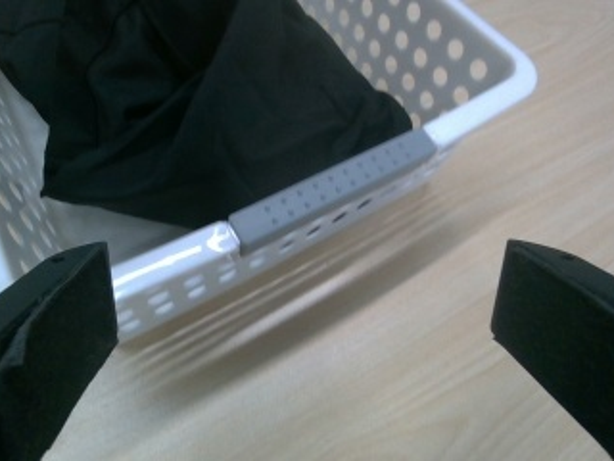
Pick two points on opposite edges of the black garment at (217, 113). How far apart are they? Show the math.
Physical size ≈ 18.2 cm
Opposite edges: (39, 113), (403, 113)
Size in pixels = 403 − 39 = 364 px
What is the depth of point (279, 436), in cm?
17.5
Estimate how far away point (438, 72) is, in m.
0.207
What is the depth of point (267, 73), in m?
0.179
